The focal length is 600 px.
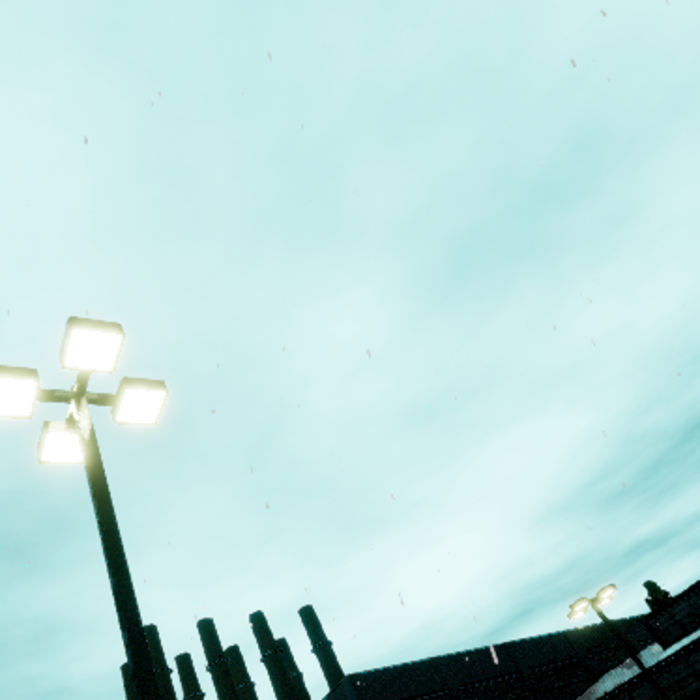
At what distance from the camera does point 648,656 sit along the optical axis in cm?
3929

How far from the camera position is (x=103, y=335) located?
729 cm

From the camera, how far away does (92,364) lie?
745cm

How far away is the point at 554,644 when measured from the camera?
5095 cm

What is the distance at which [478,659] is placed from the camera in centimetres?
4498

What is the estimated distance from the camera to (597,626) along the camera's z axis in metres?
56.1

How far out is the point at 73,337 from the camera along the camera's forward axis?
23.3 feet
